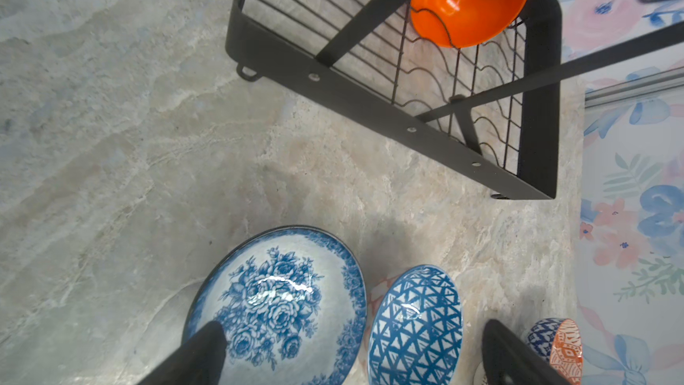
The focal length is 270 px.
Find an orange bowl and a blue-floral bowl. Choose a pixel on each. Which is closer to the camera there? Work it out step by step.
Orange bowl: pixel (472, 2), depth ≈ 29.6 cm
Blue-floral bowl: pixel (282, 293), depth ≈ 21.3 cm
Depths: 21.3 < 29.6
Closer to the camera: blue-floral bowl
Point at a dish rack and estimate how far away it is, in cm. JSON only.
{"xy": [322, 33], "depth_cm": 25.3}
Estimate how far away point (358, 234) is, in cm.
26.7
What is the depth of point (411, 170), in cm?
31.1
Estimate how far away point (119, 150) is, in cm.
17.0
